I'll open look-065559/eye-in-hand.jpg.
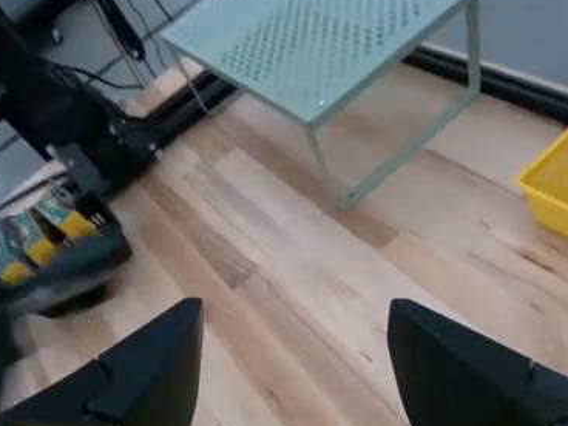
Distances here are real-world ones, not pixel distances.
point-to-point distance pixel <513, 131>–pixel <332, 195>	19.7 centimeters
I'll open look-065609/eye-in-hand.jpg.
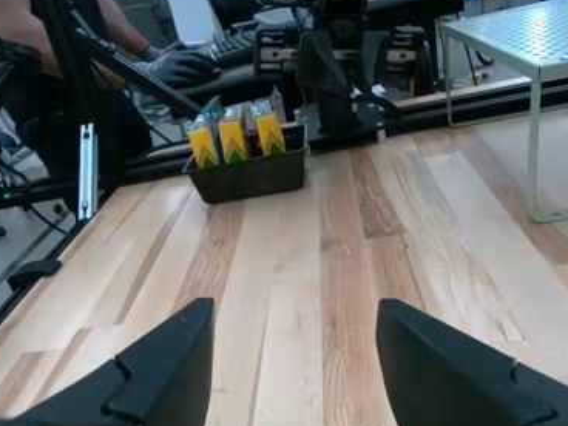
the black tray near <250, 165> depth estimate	61.2 centimeters
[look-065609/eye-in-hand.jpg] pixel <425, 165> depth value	61.6 centimeters
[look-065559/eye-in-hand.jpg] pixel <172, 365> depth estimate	7.8 centimeters
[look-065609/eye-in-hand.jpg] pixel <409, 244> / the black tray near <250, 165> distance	23.2 centimeters
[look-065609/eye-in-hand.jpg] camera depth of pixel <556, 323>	33.8 centimeters
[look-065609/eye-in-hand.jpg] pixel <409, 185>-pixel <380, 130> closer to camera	Pixel <409, 185>
